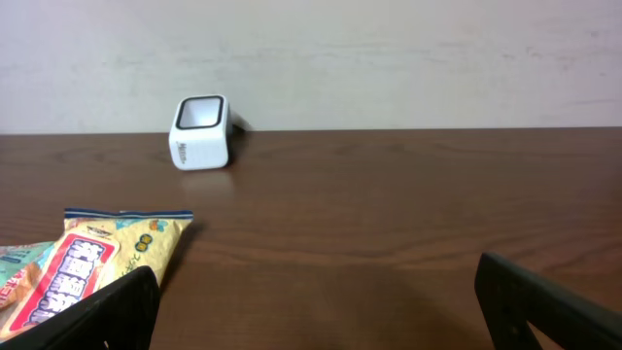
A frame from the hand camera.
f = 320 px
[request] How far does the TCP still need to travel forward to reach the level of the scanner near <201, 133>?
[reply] approx. 381 millimetres
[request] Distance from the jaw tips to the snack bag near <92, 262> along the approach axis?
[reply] approx. 152 millimetres
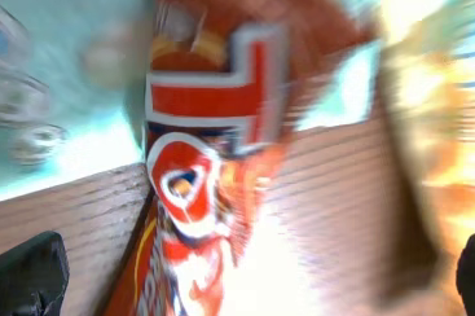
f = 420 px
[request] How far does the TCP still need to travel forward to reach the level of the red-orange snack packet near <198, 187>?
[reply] approx. 18 millimetres
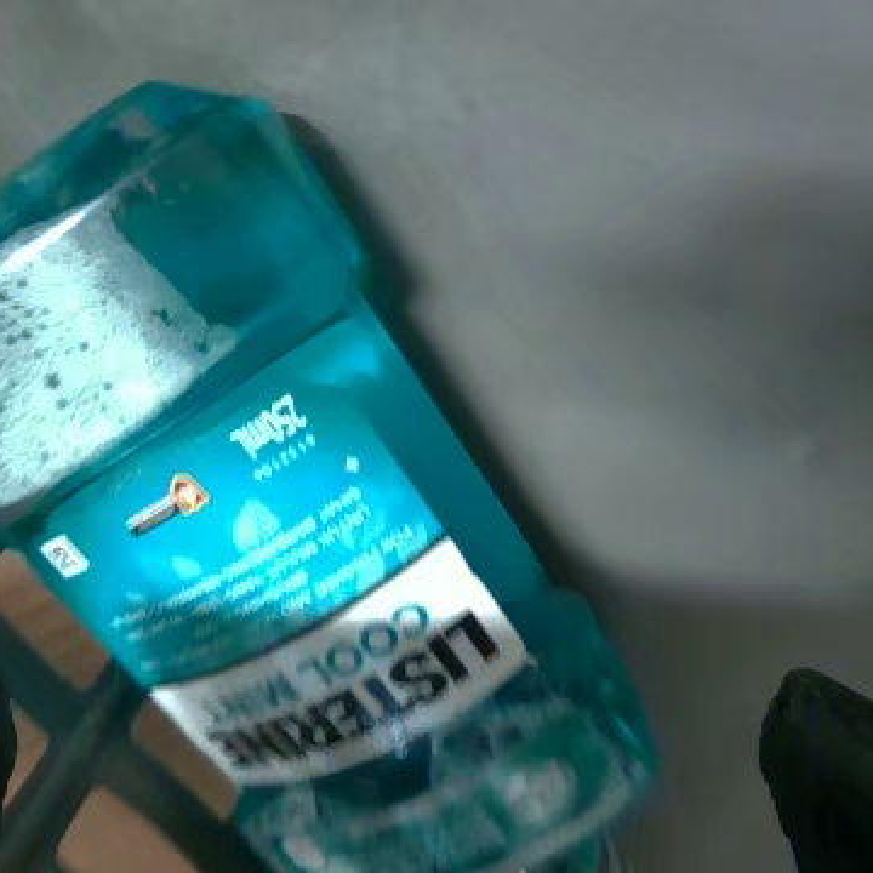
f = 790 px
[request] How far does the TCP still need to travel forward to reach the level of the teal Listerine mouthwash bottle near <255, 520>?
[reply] approx. 25 millimetres
